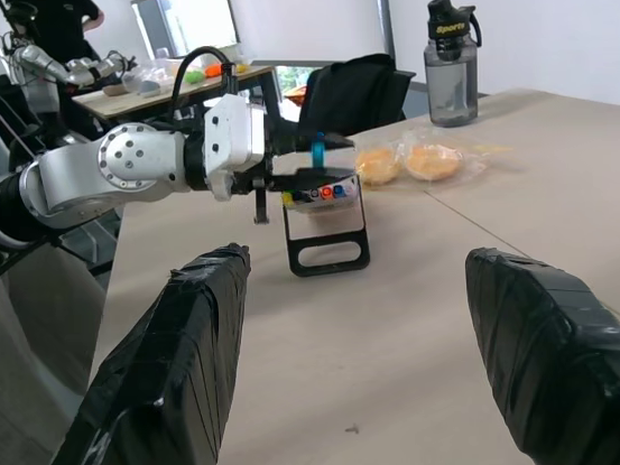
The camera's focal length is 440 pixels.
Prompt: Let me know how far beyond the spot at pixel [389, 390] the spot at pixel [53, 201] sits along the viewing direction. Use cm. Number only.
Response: 5.2

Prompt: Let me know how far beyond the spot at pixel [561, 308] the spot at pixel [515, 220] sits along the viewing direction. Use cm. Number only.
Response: 36.2

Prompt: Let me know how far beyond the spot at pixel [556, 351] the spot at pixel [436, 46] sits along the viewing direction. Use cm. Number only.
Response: 61.8

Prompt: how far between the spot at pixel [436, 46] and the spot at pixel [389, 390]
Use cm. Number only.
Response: 57.7

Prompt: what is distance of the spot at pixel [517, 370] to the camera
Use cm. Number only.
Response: 7.5

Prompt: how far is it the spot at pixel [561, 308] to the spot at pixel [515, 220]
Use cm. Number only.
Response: 39.8

